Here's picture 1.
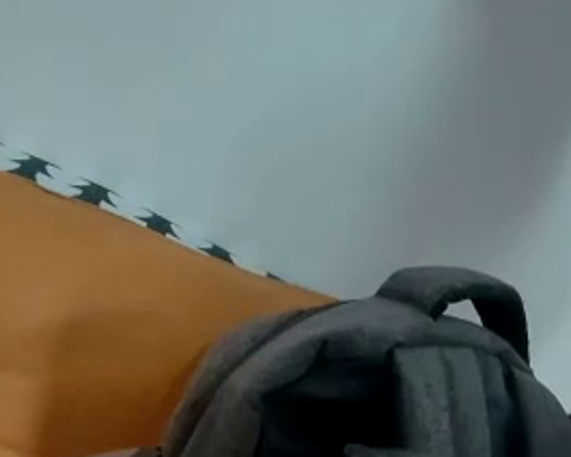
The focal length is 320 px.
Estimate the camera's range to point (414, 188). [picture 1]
0.347 metres
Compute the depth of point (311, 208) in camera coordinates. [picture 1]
0.340 metres
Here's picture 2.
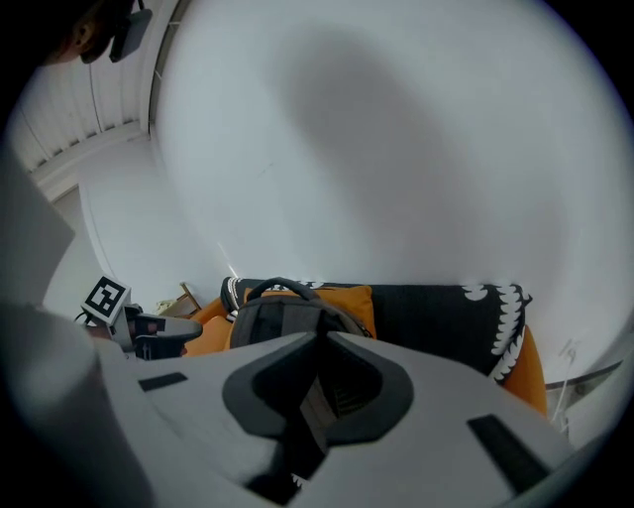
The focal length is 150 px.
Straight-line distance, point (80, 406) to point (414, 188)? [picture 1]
0.359 metres
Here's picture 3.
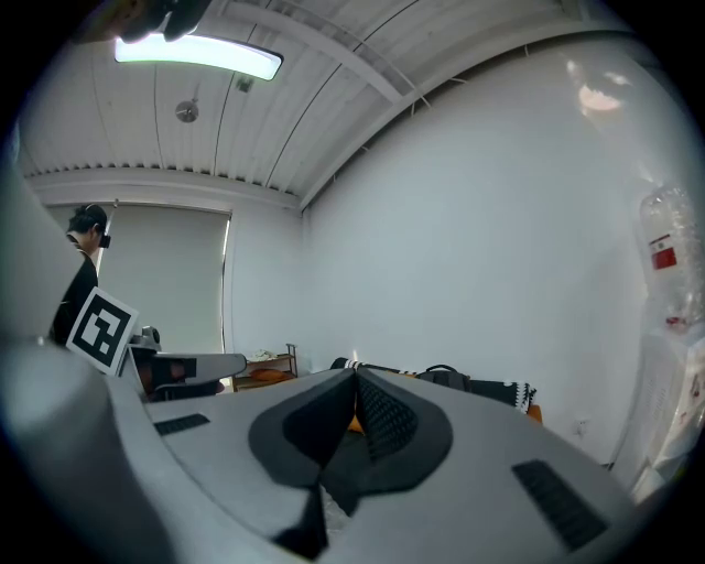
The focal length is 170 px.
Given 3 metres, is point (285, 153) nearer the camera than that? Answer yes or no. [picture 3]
yes
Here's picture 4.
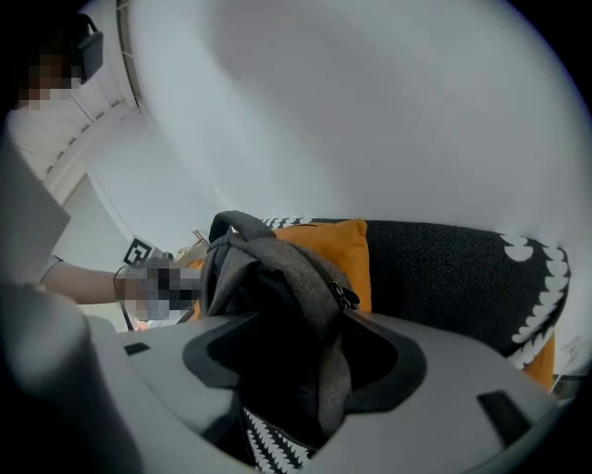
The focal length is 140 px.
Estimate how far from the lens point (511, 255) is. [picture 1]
0.399 metres
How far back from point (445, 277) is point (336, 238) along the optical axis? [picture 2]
0.111 metres
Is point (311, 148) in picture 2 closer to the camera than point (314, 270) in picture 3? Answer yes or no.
yes
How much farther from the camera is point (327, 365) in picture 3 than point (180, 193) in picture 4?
0.479 metres
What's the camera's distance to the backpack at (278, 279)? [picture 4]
0.087 metres
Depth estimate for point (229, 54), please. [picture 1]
0.278 metres
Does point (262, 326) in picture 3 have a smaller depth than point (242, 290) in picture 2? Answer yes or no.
no
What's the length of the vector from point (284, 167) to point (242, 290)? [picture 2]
0.799 metres
